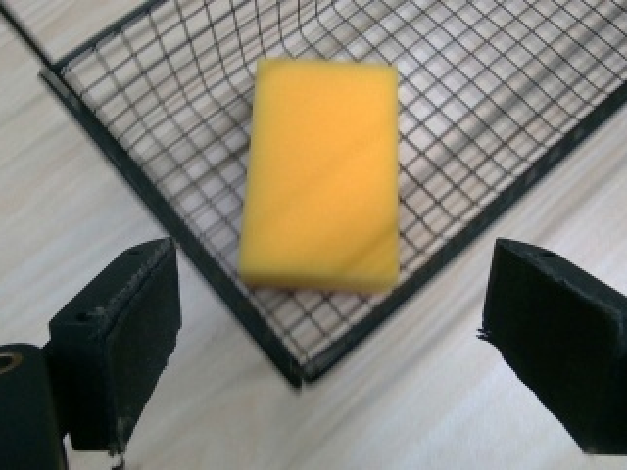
farther from camera: the spot at (573, 326) than the sponge seen at (322, 177)? Return a boolean. Answer: false
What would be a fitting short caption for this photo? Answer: Yellow sponge in a black wire basket
Estimate how far from the lens the spot at (441, 93) is. Answer: Approximately 9.5 inches.
Could you tell me how far apart the sponge seen at (322, 177) and the spot at (322, 65) really are? Answer: About 2.3 inches apart.
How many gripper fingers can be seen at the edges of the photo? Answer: Two gripper fingers can be seen.
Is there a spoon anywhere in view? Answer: No, there is no spoon in view.
